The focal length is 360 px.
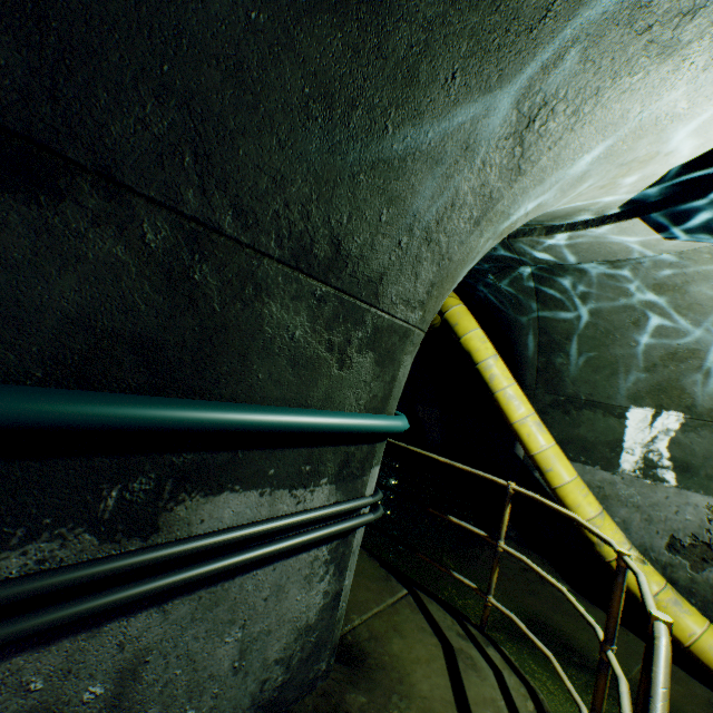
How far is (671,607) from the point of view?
13.1 ft

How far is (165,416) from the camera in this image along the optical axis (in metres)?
1.08

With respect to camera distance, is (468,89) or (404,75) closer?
(404,75)

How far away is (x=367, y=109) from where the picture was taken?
1.27m

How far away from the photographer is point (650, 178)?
2625 mm

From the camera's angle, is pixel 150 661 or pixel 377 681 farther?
pixel 377 681

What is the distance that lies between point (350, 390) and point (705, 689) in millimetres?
5414

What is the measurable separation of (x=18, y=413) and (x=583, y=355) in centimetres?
619

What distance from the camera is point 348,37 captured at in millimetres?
1101

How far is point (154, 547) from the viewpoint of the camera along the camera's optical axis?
46.7 inches

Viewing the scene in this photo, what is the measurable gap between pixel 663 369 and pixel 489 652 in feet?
13.7

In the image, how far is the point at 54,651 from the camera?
1080 mm

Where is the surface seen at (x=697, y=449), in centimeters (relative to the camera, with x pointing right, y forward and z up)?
(430, 449, -117)

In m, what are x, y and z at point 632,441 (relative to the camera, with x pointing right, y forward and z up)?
(3.90, 5.04, -1.21)

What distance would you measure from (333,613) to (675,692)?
14.6 ft

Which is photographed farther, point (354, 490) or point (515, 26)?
point (354, 490)

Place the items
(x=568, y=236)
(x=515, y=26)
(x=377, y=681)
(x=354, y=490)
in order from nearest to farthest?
(x=515, y=26) → (x=354, y=490) → (x=377, y=681) → (x=568, y=236)

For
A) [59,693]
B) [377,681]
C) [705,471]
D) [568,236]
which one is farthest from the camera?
[705,471]

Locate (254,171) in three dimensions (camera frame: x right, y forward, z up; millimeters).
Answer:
(-332, 1162, 605)

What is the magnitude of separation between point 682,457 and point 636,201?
3.57 metres

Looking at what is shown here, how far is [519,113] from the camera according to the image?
1.61m

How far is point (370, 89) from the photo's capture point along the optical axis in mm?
1236

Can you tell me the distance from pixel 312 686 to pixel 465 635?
1426 mm
